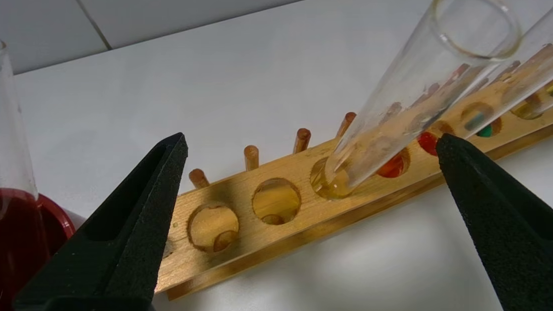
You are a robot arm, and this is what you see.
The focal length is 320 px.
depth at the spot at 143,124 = 26 centimetres.
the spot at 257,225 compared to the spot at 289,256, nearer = The spot at 257,225.
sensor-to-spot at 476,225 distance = 9 centimetres.
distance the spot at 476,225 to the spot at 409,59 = 6 centimetres.
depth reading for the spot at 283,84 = 27 centimetres.
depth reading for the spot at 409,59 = 7 centimetres.
